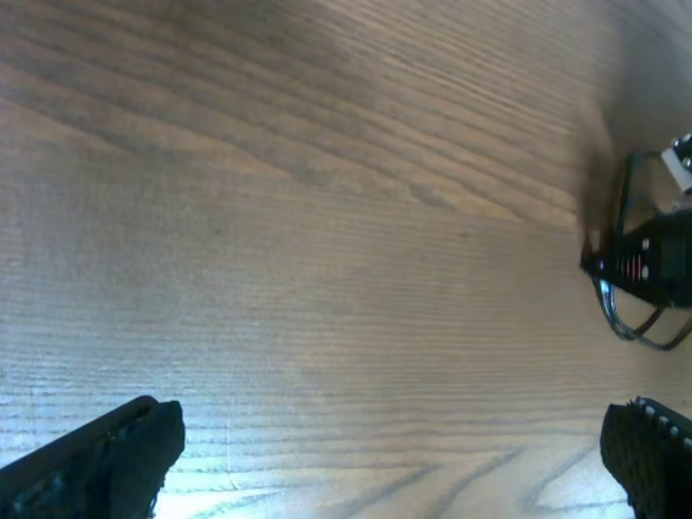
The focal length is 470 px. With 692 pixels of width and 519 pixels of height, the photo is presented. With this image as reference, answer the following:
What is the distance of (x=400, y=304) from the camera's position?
0.31 metres

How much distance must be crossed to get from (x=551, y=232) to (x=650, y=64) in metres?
0.21

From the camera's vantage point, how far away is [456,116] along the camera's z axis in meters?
0.32

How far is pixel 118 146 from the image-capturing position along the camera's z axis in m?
0.24

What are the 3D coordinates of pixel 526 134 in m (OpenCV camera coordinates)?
(0.141, -0.097, 0.353)

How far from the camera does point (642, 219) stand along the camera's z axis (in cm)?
41.7

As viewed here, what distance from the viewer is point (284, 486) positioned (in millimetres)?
279

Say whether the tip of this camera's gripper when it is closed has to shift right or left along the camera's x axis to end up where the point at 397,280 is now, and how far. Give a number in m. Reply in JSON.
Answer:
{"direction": "right", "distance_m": 0.025}

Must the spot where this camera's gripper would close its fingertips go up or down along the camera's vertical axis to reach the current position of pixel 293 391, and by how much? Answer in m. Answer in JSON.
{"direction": "down", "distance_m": 0.044}

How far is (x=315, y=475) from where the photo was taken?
11.29 inches

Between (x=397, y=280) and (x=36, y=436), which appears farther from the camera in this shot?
(x=397, y=280)

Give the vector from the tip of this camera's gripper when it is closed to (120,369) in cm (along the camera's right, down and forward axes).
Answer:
(-12.0, 2.1, 14.9)

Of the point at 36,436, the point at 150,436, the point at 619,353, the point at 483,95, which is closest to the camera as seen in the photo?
the point at 150,436

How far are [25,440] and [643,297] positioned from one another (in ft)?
1.25

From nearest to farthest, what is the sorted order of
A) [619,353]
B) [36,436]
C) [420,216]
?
[36,436], [420,216], [619,353]

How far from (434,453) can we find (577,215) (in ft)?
0.74

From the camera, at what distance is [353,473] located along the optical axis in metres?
0.30

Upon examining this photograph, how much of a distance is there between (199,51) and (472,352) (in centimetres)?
25.8

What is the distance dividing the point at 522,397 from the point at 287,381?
194 millimetres

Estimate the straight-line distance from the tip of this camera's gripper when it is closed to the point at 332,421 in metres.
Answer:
0.21

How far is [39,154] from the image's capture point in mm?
228

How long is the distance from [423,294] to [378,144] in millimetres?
104

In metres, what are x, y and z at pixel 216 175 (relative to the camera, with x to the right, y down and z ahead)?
(-0.068, -0.045, 0.260)

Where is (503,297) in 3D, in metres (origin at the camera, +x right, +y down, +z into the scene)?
(0.120, 0.029, 0.347)

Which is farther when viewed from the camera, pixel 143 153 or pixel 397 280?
pixel 397 280

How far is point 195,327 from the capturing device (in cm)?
25.7

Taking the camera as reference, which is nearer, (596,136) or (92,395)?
(92,395)
